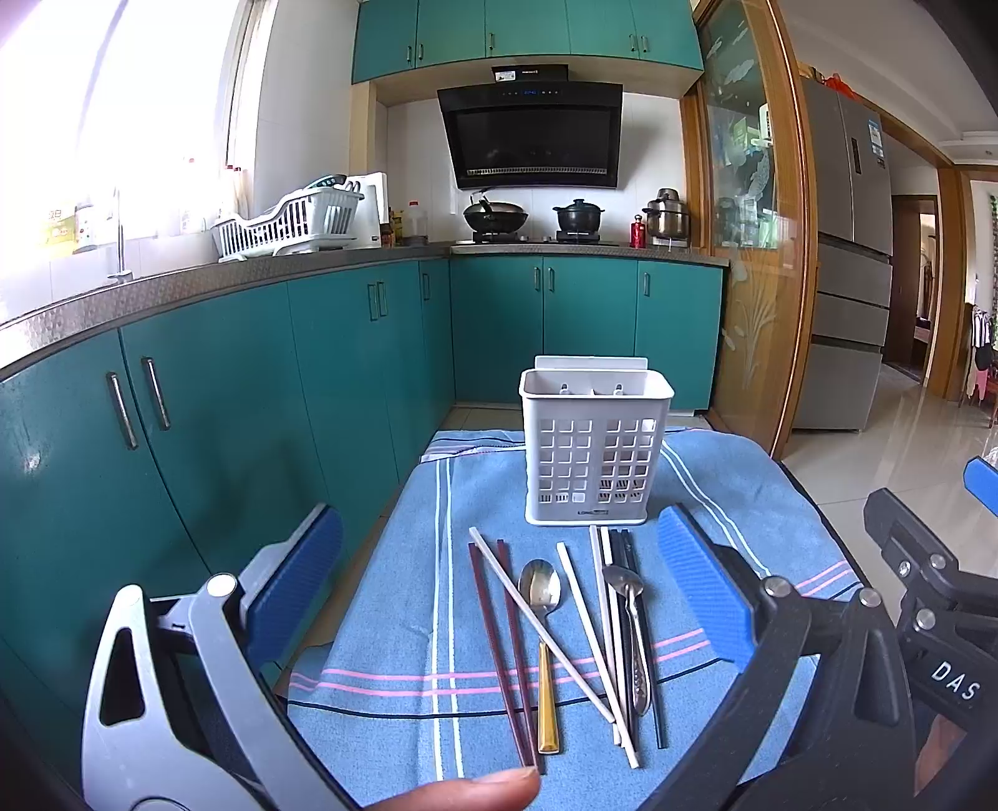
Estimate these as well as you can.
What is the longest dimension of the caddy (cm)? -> 19.0 centimeters.
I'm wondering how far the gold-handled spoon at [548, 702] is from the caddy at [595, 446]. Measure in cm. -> 23.2 centimeters.
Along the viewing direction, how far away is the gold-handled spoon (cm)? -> 20.2 centimeters.
